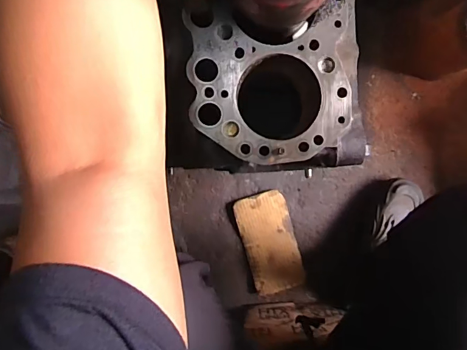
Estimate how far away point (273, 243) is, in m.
0.773
